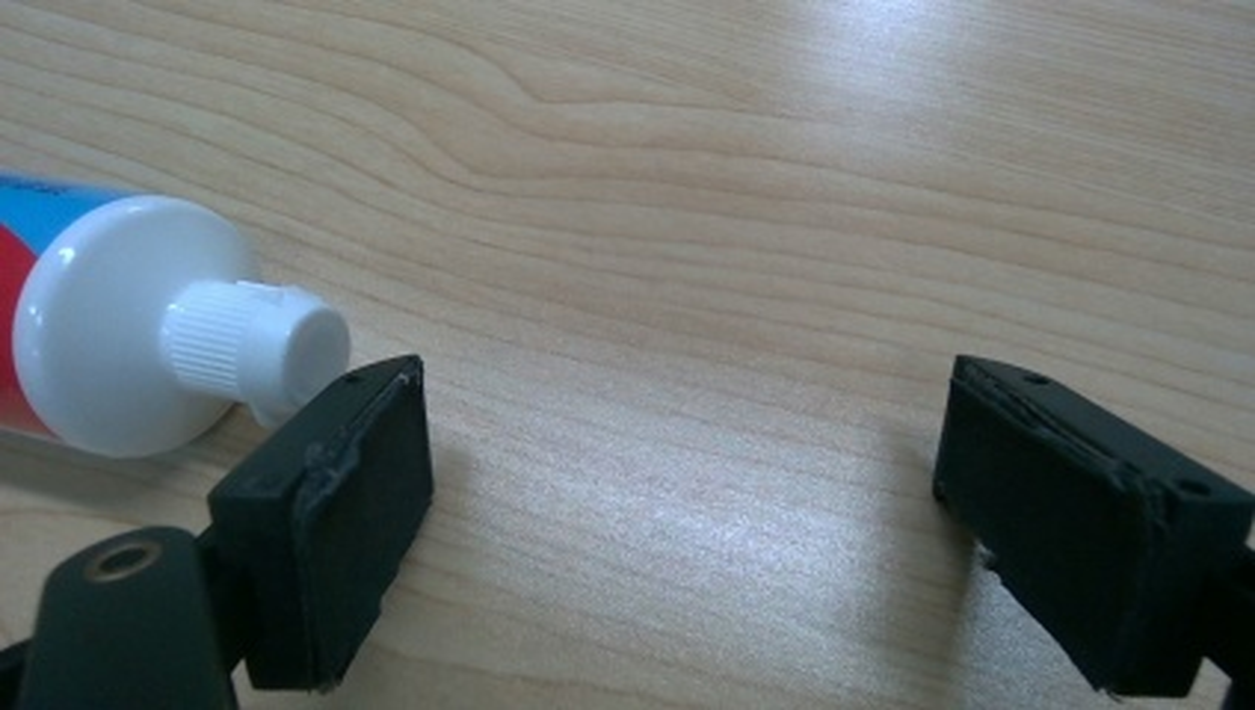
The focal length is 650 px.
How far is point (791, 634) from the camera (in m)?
0.093
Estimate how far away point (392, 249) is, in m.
0.127
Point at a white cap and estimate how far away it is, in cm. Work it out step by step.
Position in the image: (256, 335)
Edge pixels: (174, 304), (328, 378)
Size in pixels = √((328 - 174)² + (378 - 304)²) = 171 px
Actual size ≈ 2.3 cm
Depth = focal length × actual size / size in pixels = 650 × 2.3 / 171 = 8.7 cm
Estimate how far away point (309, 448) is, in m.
0.066
